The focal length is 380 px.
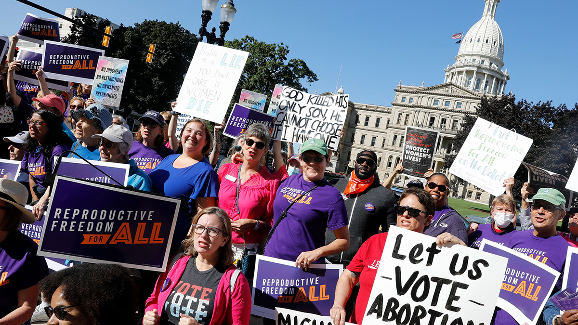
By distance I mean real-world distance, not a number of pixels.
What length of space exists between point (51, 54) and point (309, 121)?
16.5 feet

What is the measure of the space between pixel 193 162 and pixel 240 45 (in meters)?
36.0

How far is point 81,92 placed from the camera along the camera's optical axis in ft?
27.3

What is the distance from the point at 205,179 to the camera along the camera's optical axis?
3354mm

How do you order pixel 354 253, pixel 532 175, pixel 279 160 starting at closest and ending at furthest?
pixel 354 253 → pixel 279 160 → pixel 532 175

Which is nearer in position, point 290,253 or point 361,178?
point 290,253

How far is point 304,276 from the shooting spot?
3127mm

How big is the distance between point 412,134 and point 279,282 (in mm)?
6510

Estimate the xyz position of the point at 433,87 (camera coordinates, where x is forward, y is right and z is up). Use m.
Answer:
(76.06, 29.12, 15.12)

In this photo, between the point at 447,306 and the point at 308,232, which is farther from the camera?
the point at 308,232

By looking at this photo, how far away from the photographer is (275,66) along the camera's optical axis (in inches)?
1438

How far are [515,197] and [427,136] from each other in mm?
26373

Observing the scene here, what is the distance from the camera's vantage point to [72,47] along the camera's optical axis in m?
7.22

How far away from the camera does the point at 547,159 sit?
2988 centimetres

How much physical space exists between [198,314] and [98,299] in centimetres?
74

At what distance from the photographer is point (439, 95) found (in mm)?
75750

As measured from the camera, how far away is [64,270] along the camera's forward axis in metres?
1.96

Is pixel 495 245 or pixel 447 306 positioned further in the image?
pixel 495 245

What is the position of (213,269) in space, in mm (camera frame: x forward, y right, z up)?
(2576, -517, -729)

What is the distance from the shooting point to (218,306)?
2.43 meters

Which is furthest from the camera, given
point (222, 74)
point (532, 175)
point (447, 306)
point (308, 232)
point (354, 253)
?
point (532, 175)

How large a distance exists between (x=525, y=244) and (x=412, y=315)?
172cm

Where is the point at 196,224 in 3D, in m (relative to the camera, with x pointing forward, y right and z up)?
(2.66, -0.65, -0.44)
